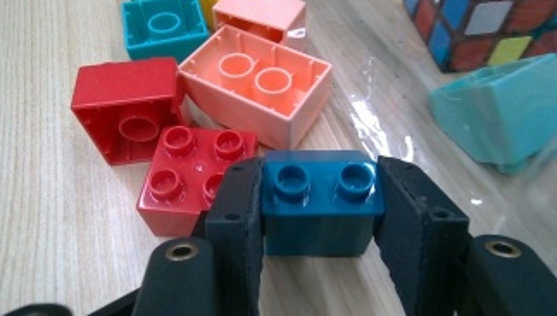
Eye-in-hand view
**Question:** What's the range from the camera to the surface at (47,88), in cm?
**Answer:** about 16.4cm

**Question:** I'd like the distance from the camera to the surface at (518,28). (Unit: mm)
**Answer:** about 149mm

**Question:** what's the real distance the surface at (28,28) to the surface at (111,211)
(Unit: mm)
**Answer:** about 121mm

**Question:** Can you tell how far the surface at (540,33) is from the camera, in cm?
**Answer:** about 15.3cm

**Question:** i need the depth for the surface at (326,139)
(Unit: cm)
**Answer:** about 14.6cm

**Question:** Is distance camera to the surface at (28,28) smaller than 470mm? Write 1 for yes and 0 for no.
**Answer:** 1

